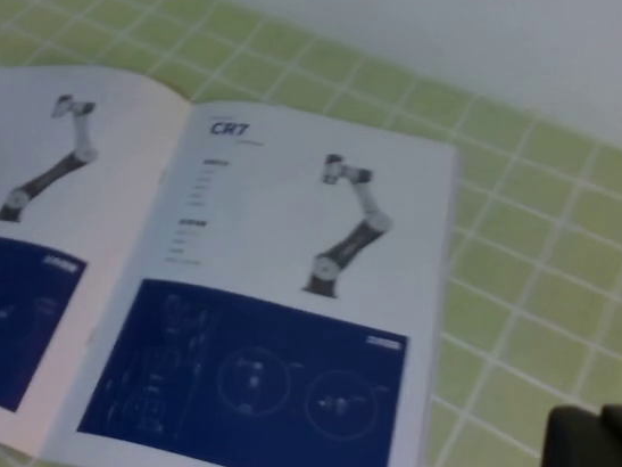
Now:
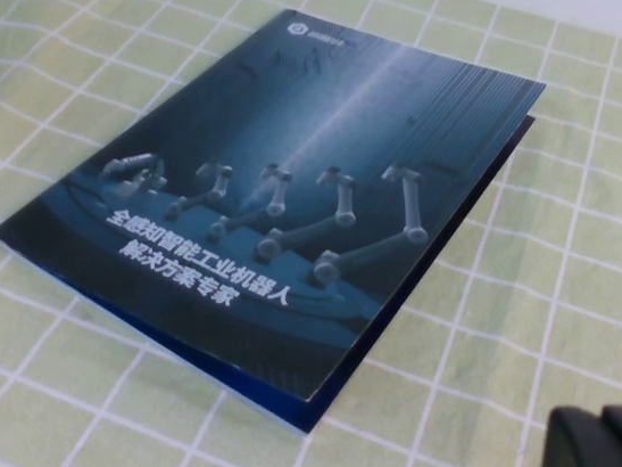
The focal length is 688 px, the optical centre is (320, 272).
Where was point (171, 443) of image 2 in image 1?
out of view
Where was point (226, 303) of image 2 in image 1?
out of view
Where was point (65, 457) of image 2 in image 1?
out of view
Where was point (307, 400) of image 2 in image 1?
out of view
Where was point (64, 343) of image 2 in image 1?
out of view
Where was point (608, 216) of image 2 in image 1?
out of view
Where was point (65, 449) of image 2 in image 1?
out of view
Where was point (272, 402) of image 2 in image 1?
out of view
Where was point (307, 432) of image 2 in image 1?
out of view
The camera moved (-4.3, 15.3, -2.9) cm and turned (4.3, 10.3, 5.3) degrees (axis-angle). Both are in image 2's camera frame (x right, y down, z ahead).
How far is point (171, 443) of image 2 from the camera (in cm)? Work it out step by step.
In image 1: out of view, so can't triangulate
Estimated depth: about 33.1 cm
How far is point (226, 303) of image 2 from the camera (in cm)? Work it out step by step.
In image 1: out of view, so can't triangulate
Estimated depth: about 36.7 cm
